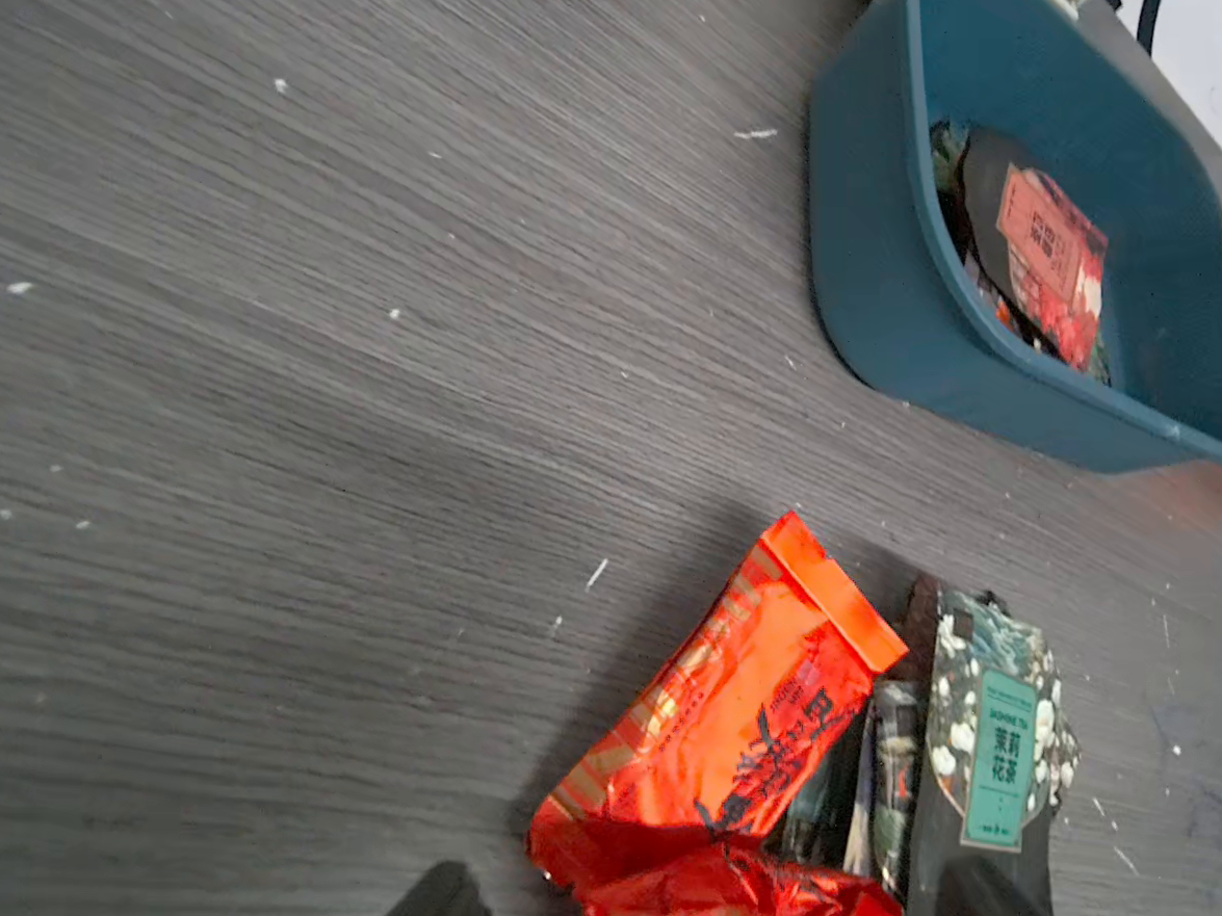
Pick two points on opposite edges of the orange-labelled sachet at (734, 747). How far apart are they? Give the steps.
Real size ≈ 4.9 cm
Edge pixels: (653, 680), (793, 795)
Apparent size = √((793 - 653)² + (795 - 680)²) = 181 px
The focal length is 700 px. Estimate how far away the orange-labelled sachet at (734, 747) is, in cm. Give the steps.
Distance from the camera = focal length × real size / apparent size = 700 × 4.9 / 181 = 19.0 cm
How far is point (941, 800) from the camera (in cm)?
19.9
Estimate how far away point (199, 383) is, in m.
0.150
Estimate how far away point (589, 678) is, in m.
0.185
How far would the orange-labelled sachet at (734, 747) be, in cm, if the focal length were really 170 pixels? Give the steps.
Distance from the camera = focal length × real size / apparent size = 170 × 4.9 / 181 = 4.6 cm
